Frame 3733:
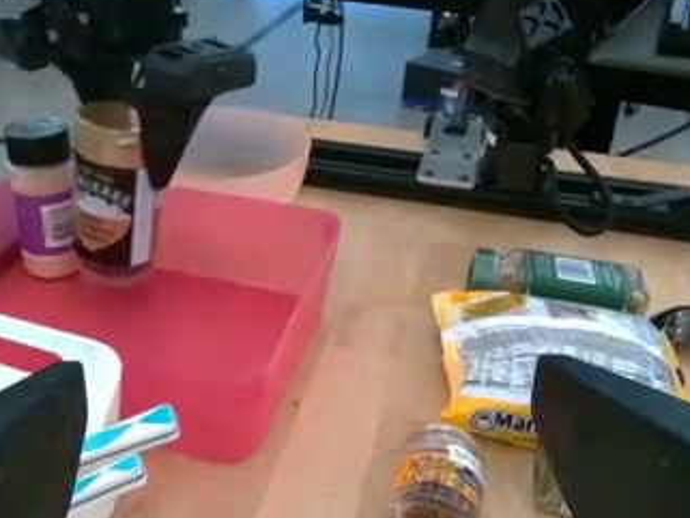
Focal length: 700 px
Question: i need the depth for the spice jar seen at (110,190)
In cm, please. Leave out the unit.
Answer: 41.9

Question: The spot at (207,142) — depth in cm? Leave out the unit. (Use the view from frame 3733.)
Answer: 62.9

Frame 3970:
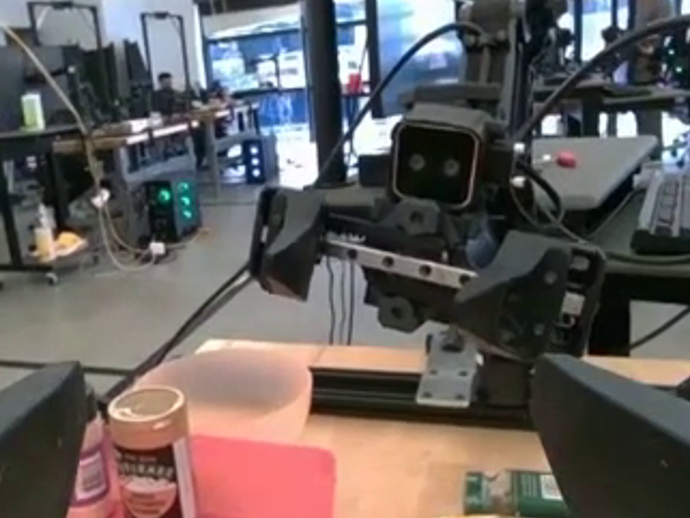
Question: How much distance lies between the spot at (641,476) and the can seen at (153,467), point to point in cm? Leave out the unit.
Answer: 46.0

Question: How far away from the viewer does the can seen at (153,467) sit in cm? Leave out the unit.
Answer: 49.4

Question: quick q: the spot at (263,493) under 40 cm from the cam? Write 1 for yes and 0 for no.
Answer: 0

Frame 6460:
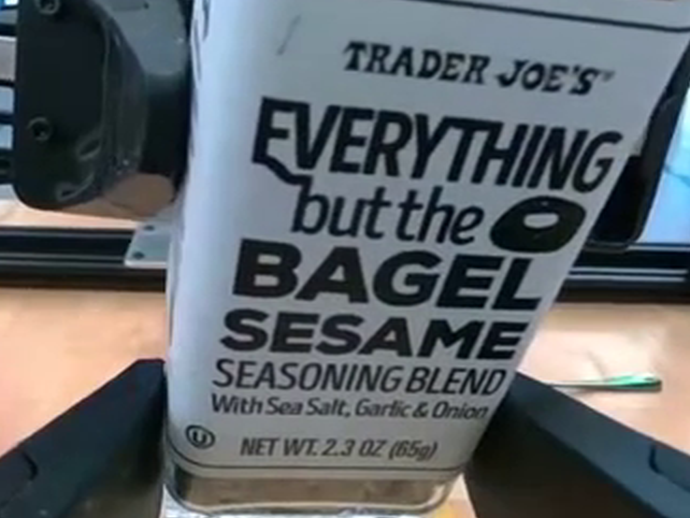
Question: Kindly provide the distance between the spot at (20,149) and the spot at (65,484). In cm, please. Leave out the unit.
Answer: 9.0

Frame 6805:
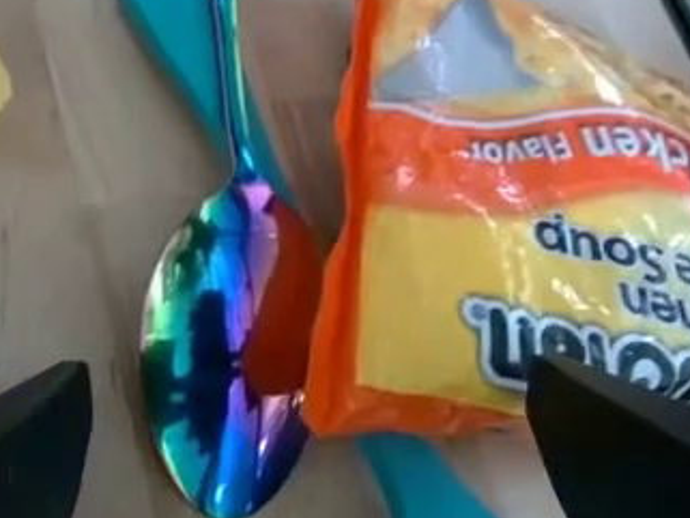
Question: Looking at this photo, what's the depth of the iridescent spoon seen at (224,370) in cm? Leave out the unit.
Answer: 11.2

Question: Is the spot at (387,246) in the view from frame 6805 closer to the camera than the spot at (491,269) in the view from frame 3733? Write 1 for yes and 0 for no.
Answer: 1

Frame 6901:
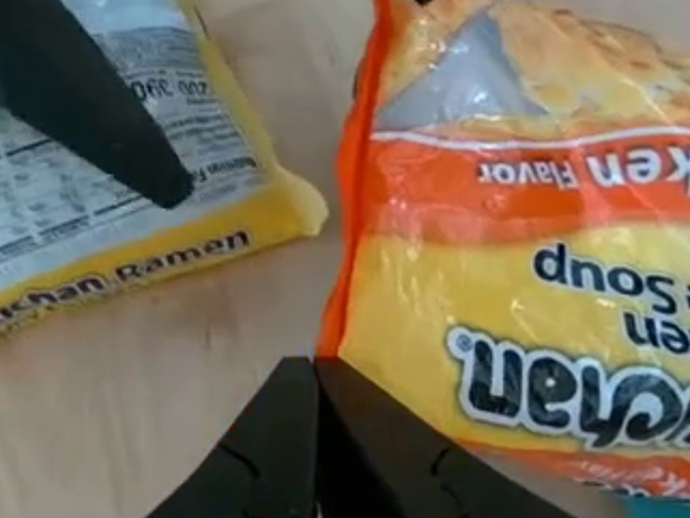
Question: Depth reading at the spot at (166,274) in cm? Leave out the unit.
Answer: 19.0

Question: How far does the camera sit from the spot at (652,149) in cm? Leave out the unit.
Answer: 14.5

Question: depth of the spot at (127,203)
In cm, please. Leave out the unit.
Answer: 17.3

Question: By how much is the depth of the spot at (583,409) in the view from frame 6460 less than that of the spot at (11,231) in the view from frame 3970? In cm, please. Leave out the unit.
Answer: 402.6

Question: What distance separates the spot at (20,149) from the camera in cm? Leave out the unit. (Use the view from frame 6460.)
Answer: 13.2

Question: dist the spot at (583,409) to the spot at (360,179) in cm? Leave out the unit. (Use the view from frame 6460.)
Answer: 4.4

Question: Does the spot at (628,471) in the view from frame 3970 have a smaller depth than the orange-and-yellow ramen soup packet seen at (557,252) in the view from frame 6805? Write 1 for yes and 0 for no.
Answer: 1

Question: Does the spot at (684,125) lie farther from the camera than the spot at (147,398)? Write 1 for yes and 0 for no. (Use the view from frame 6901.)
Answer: 0

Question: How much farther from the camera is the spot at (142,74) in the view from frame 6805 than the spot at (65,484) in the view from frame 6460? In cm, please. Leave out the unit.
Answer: 7.3

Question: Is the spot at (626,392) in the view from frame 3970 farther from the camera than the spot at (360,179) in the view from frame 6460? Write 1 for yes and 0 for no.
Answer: 1

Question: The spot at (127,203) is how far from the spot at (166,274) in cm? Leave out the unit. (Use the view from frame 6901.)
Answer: 2.6

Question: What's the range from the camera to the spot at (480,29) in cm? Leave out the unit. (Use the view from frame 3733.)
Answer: 58.4

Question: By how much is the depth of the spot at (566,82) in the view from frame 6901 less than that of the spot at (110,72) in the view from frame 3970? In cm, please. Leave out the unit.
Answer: 473.1

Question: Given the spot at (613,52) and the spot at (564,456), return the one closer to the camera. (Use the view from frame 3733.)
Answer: spot at (564,456)

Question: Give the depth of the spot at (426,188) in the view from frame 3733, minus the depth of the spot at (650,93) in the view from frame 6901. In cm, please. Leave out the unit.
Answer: 49.7

